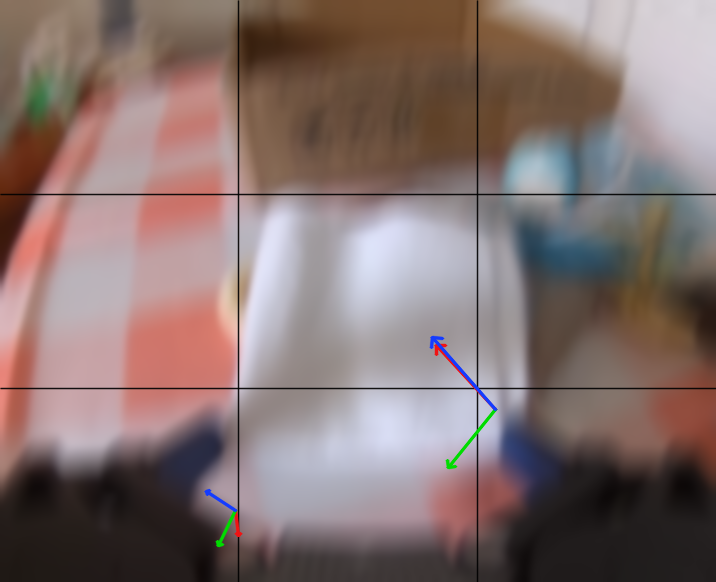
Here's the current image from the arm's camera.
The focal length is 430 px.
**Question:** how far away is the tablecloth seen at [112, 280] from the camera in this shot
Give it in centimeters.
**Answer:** The camera is 20.3cm from the tablecloth seen at [112, 280].

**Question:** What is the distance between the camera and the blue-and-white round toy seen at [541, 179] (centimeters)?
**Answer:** That's 20.5cm.

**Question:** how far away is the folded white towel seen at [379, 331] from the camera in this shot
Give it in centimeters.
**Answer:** Close to 14.4cm.

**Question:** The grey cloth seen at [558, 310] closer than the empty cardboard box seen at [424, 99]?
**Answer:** Yes.

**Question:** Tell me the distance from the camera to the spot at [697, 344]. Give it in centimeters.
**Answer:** 16.7cm.

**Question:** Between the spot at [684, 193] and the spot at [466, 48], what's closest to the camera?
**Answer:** It looks like the spot at [684, 193] is nearer.

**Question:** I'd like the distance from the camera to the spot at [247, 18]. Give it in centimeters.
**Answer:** About 34.5cm from the camera.

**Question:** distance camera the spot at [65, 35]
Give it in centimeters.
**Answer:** I'd estimate 43.1cm.

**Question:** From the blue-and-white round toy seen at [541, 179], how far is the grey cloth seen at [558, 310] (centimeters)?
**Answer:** It comes to 8.0cm.

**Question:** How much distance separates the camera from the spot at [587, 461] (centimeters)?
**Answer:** Around 7.8cm.

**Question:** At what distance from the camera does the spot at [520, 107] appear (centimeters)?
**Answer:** About 22.5cm from the camera.

